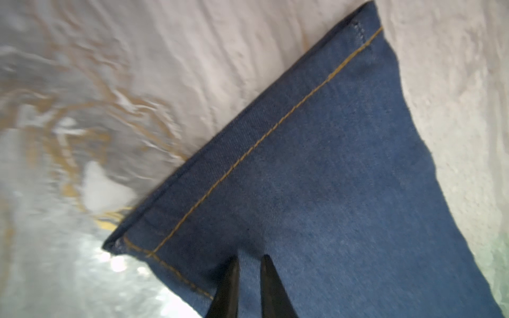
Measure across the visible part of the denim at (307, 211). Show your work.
Physical span: about 18.6 cm
Opposite edges: (155, 274), (432, 160)
Apparent span = sqrt((432 - 155)^2 + (274 - 160)^2) = 300 px
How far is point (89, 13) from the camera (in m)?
0.067
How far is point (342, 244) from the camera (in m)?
0.112
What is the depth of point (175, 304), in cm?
9.3
